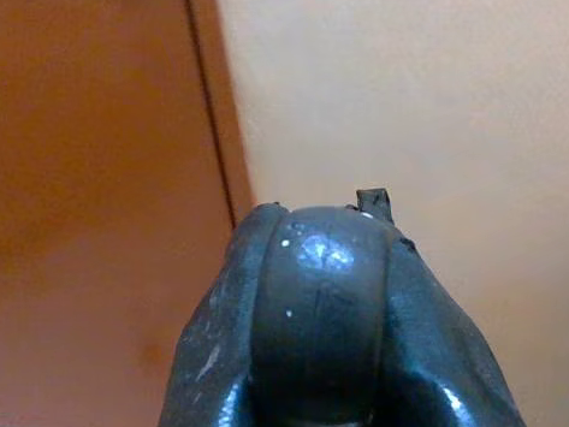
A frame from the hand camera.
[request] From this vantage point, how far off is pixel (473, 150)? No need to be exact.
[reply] ~0.51 m.
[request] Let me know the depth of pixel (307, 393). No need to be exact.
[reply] ~0.06 m.
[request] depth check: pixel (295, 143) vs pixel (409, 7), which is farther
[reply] Pixel (295, 143).
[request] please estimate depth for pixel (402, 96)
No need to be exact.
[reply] ~0.50 m.
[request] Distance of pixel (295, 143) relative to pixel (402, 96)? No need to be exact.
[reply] ~0.13 m.
